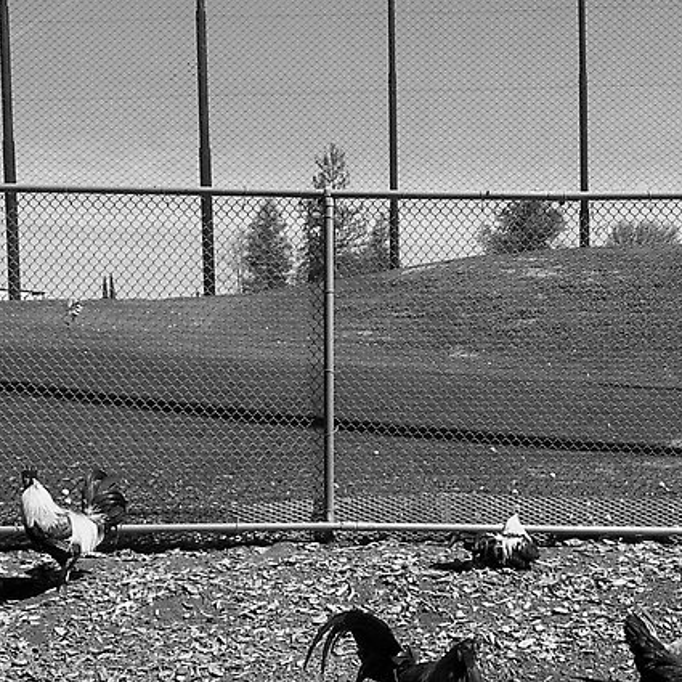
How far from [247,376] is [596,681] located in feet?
34.6

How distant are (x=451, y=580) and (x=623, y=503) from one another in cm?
205

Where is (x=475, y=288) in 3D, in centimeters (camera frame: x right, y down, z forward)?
(308, -120, 2300)

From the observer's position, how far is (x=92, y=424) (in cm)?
1059

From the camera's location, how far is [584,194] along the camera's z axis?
576 centimetres

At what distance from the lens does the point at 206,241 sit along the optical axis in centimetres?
801

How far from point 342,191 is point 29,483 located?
2393 millimetres

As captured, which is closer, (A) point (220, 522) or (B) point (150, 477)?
(A) point (220, 522)

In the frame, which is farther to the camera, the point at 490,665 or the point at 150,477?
the point at 150,477

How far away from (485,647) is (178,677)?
1.39m

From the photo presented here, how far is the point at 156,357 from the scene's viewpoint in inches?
609

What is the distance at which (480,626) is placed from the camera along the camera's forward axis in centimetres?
478

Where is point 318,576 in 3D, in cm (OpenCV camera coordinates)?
(-12, 128, 541)

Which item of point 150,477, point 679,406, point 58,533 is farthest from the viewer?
point 679,406

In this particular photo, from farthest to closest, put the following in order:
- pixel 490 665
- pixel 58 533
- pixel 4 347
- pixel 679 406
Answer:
pixel 4 347 → pixel 679 406 → pixel 58 533 → pixel 490 665

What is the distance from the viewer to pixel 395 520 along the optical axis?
20.7ft

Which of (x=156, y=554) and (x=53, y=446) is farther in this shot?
(x=53, y=446)

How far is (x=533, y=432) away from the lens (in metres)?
10.7

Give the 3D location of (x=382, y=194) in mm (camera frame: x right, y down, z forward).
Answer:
(236, -819, 5717)

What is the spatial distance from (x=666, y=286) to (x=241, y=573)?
18.2m

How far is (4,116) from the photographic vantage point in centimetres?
2053

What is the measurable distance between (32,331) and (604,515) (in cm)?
909

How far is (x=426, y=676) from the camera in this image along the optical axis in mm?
3474
